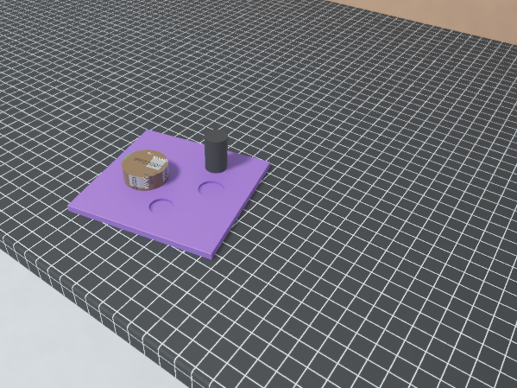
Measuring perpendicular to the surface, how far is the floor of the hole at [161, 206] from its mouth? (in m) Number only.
0.004

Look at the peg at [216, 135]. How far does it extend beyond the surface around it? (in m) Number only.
0.045

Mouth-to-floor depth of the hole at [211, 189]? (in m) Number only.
0.003

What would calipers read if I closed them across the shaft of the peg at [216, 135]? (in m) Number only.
0.028

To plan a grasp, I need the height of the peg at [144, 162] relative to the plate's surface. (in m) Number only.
0.020

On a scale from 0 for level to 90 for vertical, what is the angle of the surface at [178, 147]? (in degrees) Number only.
0

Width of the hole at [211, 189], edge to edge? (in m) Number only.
0.031

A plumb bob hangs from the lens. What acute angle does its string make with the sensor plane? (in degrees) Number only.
40

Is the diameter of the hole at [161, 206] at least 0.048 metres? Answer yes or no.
No

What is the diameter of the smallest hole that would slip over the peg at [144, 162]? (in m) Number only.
0.055

